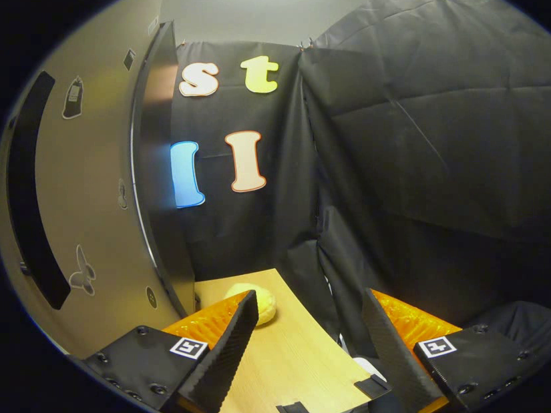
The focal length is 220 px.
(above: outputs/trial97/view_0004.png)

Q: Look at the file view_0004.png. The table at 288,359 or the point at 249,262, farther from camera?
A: the point at 249,262
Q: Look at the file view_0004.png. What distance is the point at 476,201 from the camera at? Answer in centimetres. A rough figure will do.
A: 31 cm
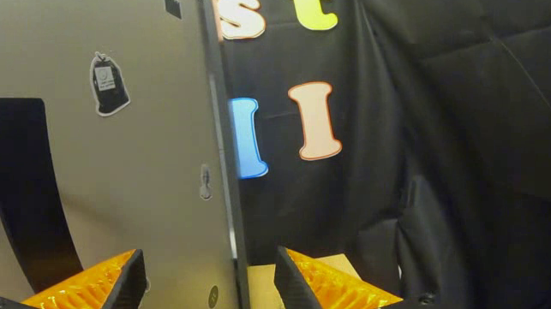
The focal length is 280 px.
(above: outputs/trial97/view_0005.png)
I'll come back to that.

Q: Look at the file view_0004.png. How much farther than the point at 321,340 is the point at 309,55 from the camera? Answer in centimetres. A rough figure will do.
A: 37 cm
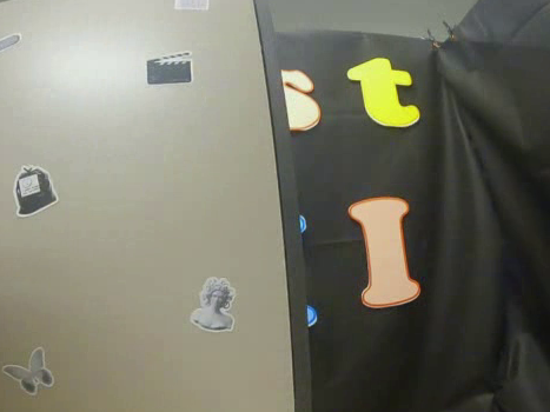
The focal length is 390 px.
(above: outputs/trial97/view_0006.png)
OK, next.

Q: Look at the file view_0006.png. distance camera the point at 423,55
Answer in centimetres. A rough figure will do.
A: 108 cm
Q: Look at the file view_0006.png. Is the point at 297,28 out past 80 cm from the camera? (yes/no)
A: yes
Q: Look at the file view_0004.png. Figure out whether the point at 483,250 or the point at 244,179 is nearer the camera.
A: the point at 483,250
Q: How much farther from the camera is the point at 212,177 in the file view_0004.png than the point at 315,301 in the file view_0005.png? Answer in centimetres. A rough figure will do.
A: 80 cm
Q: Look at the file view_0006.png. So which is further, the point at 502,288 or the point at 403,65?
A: the point at 403,65
